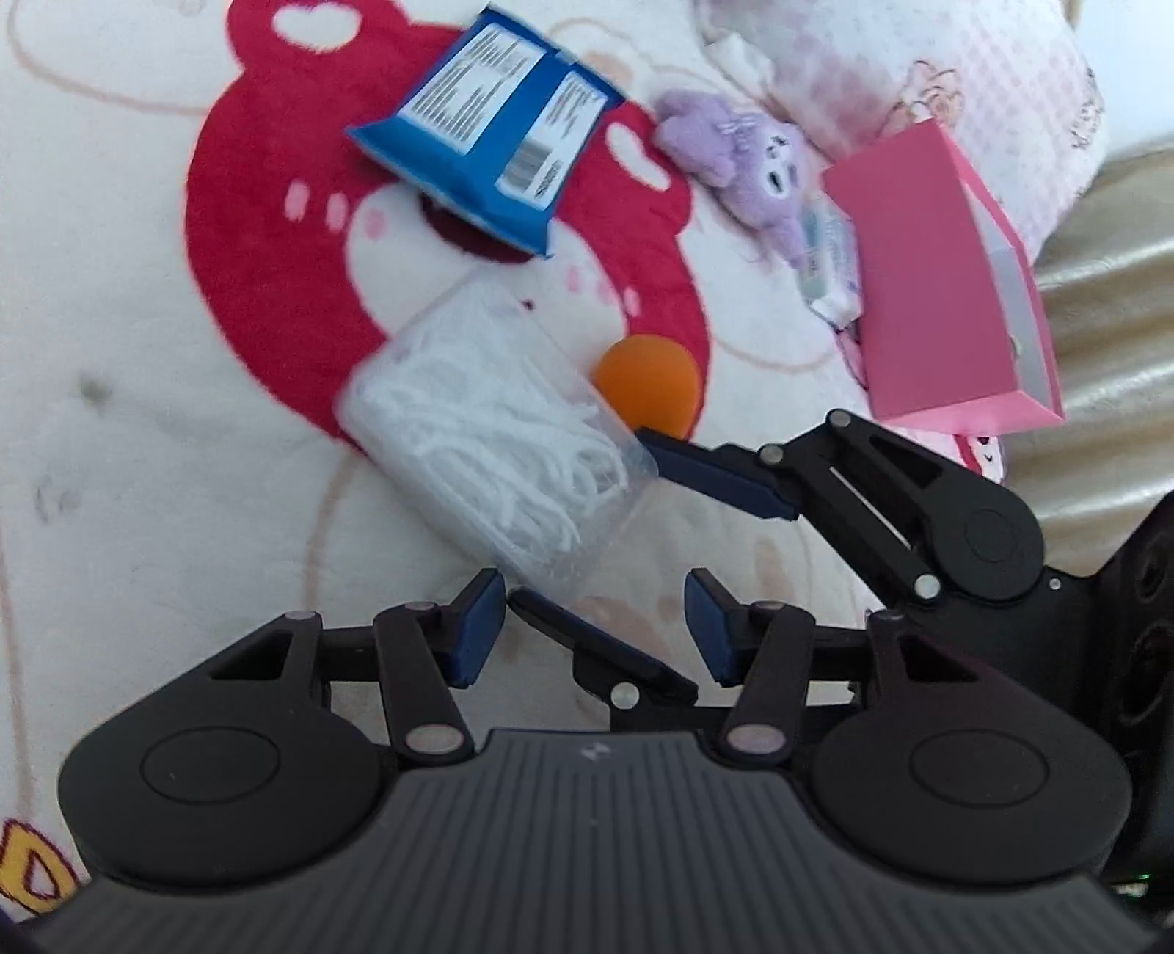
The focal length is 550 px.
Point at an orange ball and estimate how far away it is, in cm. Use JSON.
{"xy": [650, 382], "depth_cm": 18.6}
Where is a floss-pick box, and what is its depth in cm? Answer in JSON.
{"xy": [492, 434], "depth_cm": 14.6}
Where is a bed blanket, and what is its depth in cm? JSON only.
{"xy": [147, 368], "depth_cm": 10.7}
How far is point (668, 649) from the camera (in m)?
0.194
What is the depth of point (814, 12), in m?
0.256
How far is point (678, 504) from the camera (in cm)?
21.2
